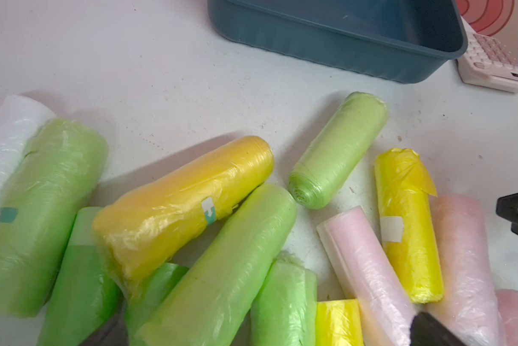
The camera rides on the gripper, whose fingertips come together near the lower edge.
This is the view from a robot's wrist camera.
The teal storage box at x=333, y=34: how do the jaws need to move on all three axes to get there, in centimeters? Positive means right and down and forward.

+8.0, -6.9, +30.8

